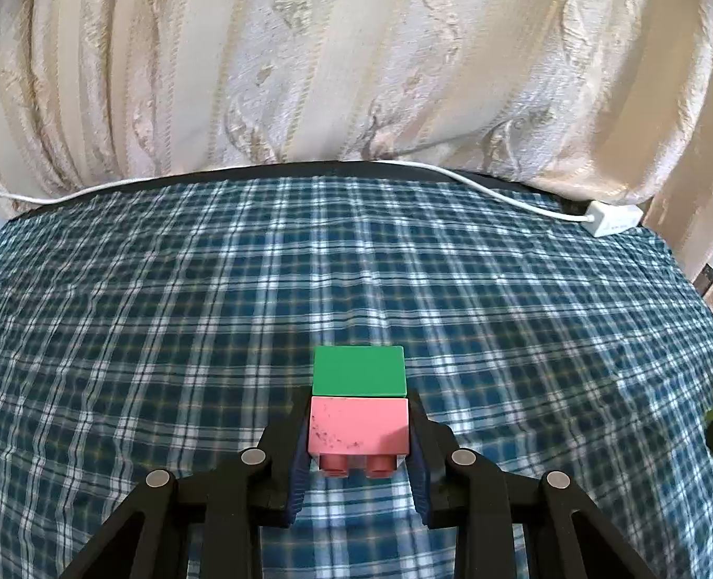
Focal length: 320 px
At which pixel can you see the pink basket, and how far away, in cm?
no pink basket in view
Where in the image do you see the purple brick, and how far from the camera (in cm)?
can't see any purple brick
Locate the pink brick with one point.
358,426
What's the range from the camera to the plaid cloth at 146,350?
17.7 cm
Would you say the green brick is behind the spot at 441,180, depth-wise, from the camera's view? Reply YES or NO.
NO
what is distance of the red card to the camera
not visible
